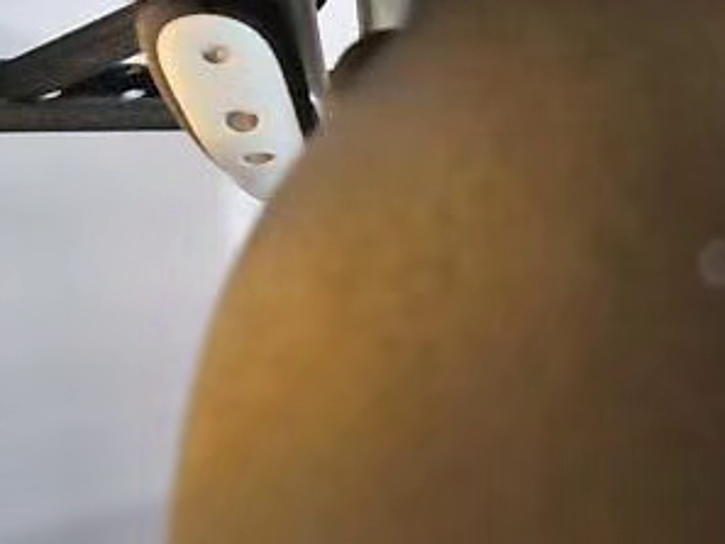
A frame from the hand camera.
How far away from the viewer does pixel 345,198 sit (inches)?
2.8

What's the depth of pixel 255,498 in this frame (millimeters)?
69

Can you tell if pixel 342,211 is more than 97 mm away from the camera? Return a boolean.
false

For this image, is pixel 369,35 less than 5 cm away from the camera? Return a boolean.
false

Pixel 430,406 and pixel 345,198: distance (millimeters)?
22

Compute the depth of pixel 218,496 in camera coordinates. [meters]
0.072

